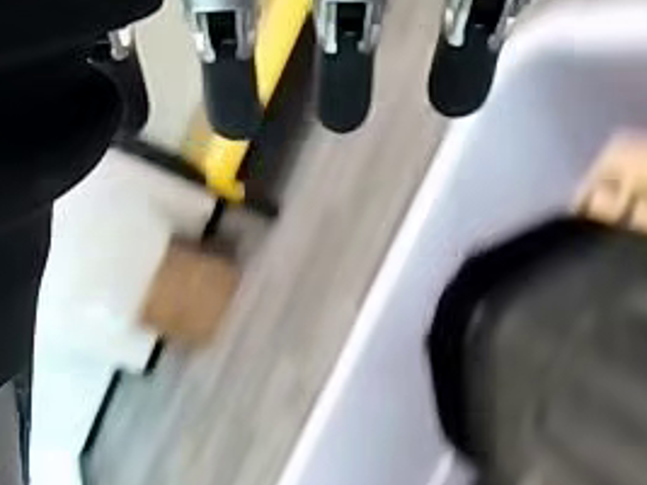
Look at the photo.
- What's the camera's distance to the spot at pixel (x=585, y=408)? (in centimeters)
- 28.1 centimeters
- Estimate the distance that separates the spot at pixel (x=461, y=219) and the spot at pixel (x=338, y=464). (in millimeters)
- 147 millimeters
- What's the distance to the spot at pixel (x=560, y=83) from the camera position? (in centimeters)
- 34.6 centimeters
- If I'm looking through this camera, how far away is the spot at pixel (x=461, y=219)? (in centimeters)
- 37.9 centimeters
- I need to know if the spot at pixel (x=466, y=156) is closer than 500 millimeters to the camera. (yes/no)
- yes
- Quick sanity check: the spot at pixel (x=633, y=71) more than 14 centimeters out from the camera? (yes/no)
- yes
